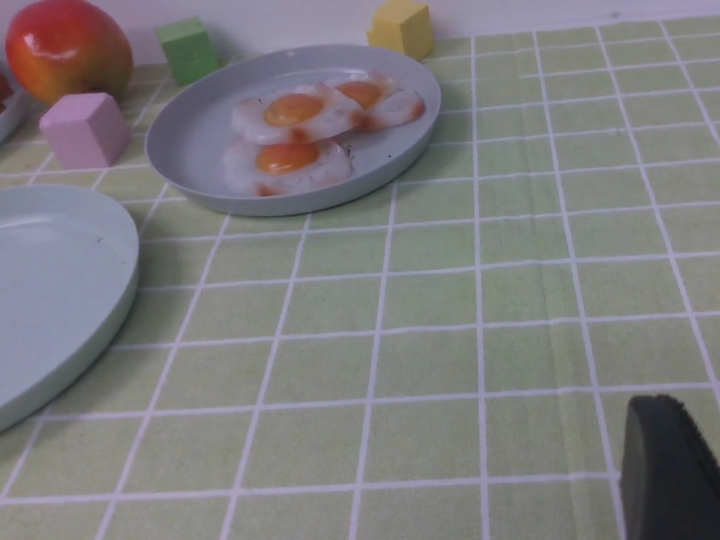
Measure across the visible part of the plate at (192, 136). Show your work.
Physical size ~ 18.5 cm
Opposite edges: (153, 167), (440, 95)
Size in pixels = sqrt((440 - 153)**2 + (167 - 95)**2) = 296 px
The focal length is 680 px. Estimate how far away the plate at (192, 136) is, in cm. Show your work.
Depth = focal length * physical size / size in pixels = 680 * 18.5 / 296 = 42.5 cm
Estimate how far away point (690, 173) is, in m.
0.384
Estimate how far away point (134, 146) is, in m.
0.462
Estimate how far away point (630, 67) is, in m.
0.478
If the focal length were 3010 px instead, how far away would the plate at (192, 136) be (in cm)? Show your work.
Depth = focal length * physical size / size in pixels = 3010 * 18.5 / 296 = 188.1 cm
